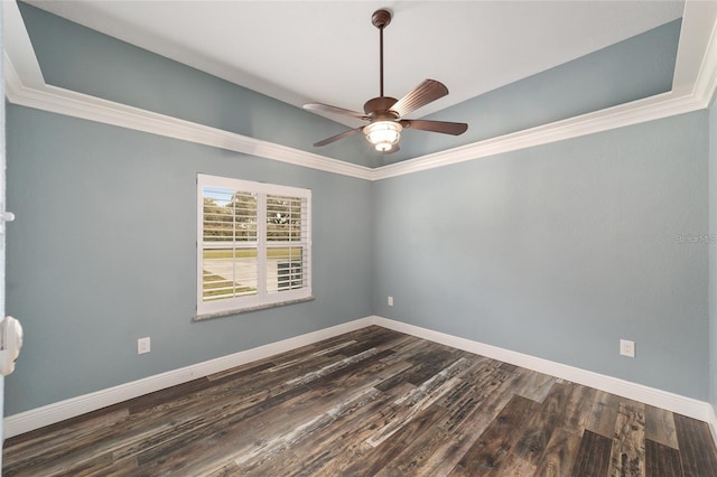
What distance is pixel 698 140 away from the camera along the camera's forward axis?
2.34 m

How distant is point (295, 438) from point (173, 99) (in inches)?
120

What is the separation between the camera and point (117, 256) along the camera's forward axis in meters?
2.53

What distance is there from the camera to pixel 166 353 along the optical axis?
277cm

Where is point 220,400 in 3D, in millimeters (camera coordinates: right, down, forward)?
(-1149, 1345, 2574)

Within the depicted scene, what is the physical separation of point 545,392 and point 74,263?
3964 mm

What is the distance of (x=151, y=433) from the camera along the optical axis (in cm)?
215

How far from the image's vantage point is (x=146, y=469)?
6.05 ft

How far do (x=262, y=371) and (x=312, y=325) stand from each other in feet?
2.95

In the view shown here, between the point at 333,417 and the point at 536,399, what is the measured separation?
169cm

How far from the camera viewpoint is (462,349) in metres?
3.63

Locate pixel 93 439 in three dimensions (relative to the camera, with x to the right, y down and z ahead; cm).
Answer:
(-179, 136, 209)

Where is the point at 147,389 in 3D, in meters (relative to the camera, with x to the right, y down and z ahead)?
(-1.81, 1.29, 2.65)

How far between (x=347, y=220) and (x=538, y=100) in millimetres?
2587

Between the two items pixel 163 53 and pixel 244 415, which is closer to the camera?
pixel 244 415

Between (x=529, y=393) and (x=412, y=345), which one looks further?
(x=412, y=345)

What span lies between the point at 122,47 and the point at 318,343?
138 inches

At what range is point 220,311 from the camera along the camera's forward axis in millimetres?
3094

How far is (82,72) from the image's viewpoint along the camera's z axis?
2.42 meters

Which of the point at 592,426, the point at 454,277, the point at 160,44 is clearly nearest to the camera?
the point at 592,426

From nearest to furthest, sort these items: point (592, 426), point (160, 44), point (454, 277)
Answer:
1. point (592, 426)
2. point (160, 44)
3. point (454, 277)

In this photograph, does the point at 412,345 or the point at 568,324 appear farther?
the point at 412,345

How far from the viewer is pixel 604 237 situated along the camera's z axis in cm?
272
